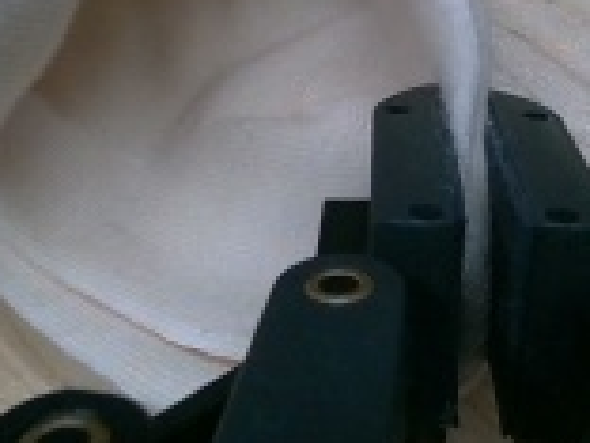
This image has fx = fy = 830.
Along the camera's viewing axis, the sock at pixel (217, 111) is 11.5 cm out.
From the viewpoint of this photo, the point at (485, 13) is 11.9 cm away.
The camera sees the point at (474, 304) at a depth of 8.6 cm.
Looking at the point at (584, 293) and the point at (54, 229), the camera sits closer to the point at (584, 293).
